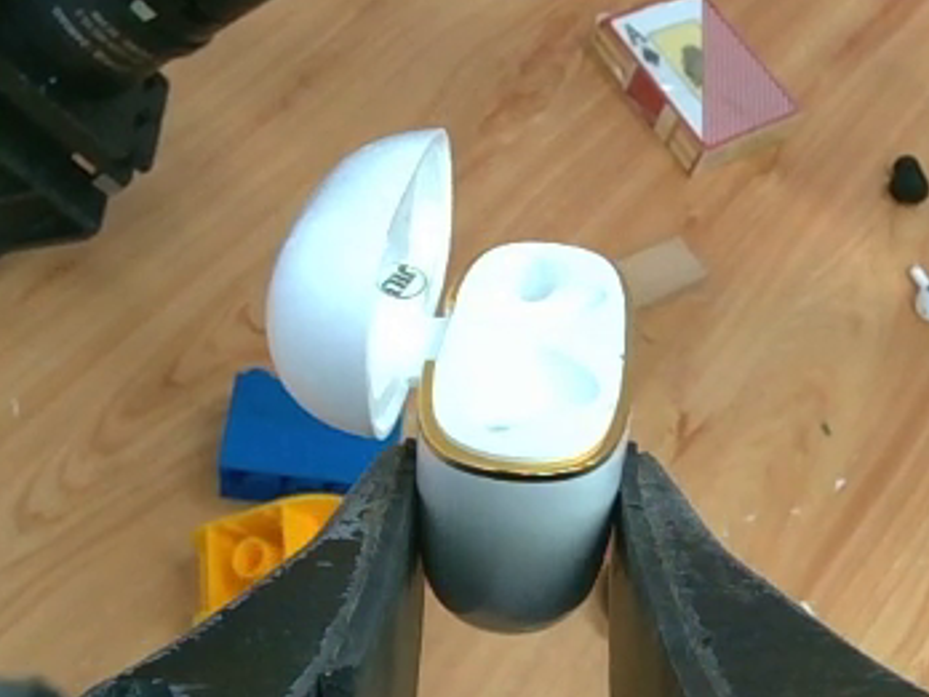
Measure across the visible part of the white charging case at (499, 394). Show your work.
Real span: about 5.0 cm
Edges: (334, 169), (604, 537)
Span in the image = sqrt((604 - 334)^2 + (537 - 169)^2) = 456 px
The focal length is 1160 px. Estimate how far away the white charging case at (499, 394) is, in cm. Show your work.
Depth = focal length * real span / span in the image = 1160 * 5.0 / 456 = 12.7 cm
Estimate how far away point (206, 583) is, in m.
0.39
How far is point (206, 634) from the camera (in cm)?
8.8
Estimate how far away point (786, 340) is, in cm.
52.9
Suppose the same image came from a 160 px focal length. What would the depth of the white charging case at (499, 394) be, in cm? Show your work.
Depth = focal length * real span / span in the image = 160 * 5.0 / 456 = 1.8 cm
